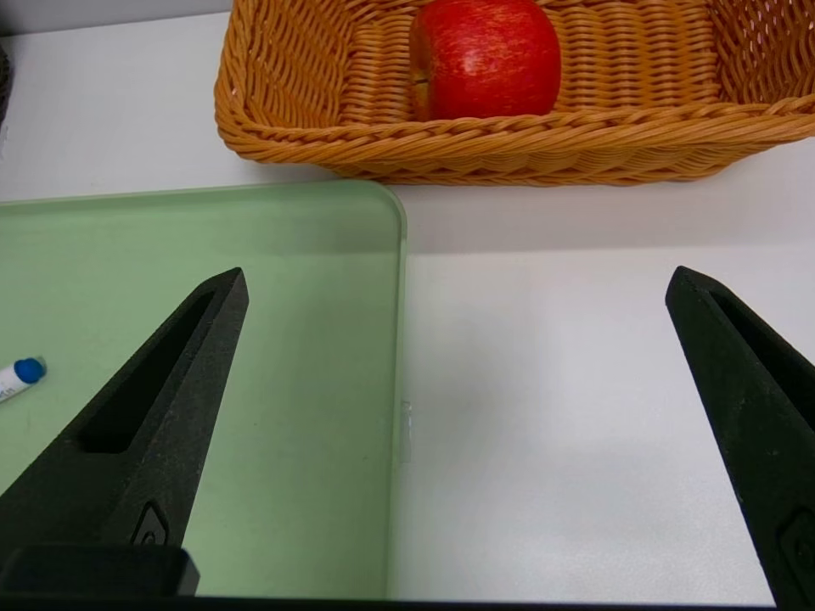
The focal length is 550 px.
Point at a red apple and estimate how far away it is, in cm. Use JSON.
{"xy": [485, 58], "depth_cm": 25.3}
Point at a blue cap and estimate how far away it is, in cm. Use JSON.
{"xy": [29, 370], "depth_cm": 31.7}
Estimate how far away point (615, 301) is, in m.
0.29
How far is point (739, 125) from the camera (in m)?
0.22
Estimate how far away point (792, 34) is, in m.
0.26
